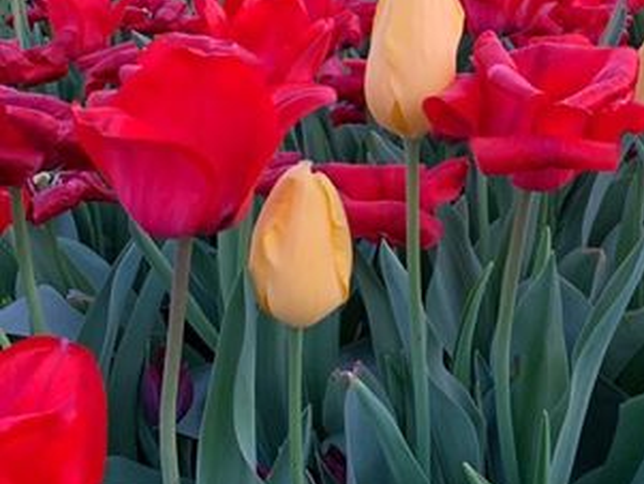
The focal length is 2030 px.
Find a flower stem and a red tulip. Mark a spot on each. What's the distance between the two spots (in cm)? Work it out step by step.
Flower stem: at (172, 470), depth: about 82.8 cm
Red tulip: at (191, 133), depth: about 82.4 cm
Offset in the image plane: about 13.7 cm
Depth offset = 82.8 - 82.4 = 0.4 cm
Distance = sqrt(offset in the image plane^2 + depth offset^2) = sqrt(13.7^2 + 0.4^2) = 13.7 cm
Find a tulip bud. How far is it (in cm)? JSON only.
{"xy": [411, 46], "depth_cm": 83.4}
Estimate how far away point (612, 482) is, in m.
0.84
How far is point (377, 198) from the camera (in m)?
0.84
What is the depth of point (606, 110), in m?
0.83
